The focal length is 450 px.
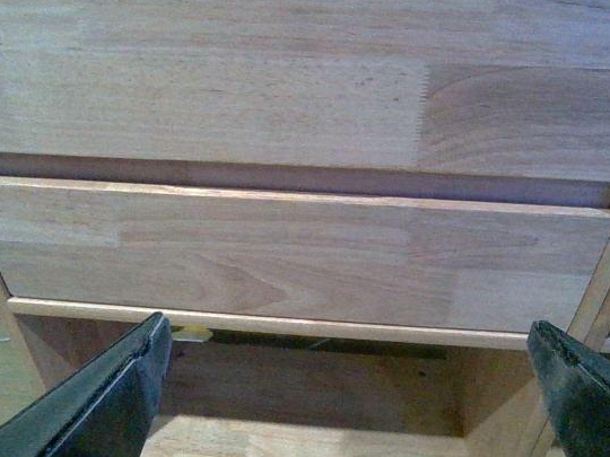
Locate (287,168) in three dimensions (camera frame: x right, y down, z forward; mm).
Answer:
(-14, -47, 361)

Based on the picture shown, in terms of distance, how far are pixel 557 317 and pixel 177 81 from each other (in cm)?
38.3

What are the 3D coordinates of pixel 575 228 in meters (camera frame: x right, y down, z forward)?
(0.218, 0.000, 0.359)

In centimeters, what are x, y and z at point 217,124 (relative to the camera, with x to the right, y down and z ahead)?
(-6.5, -7.8, 34.0)

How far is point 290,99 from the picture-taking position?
32.4cm

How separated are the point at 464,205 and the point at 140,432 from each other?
1.056ft

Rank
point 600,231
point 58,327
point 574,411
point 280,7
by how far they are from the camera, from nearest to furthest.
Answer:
point 574,411 → point 280,7 → point 600,231 → point 58,327

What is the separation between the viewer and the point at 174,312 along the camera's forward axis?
44.2cm

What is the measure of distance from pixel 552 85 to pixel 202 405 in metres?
0.695

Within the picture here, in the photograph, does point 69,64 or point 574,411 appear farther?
point 69,64

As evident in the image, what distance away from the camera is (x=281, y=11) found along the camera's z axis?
0.962 ft

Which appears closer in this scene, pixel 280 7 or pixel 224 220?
pixel 280 7

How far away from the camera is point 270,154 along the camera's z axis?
34.9cm

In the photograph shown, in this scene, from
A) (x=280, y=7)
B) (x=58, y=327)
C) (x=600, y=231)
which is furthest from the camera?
(x=58, y=327)

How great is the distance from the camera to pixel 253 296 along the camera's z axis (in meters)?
0.426

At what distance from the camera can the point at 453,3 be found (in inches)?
11.08

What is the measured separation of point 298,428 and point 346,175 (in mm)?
515

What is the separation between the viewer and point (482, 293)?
1.315 ft

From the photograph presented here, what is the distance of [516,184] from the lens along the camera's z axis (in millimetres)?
350

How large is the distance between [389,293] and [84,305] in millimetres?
302

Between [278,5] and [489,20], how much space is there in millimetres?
134

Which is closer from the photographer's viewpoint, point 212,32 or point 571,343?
point 571,343

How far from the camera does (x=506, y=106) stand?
12.28 inches
